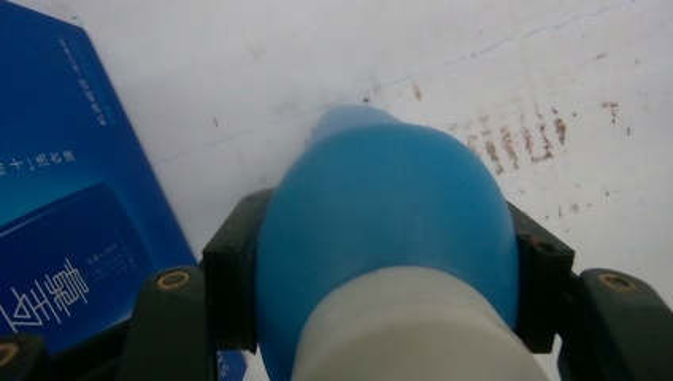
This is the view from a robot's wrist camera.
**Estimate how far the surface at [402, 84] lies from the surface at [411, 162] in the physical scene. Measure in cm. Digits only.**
15.4

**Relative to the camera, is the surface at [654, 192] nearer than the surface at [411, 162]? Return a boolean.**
False

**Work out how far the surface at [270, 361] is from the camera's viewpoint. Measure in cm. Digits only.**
7.3

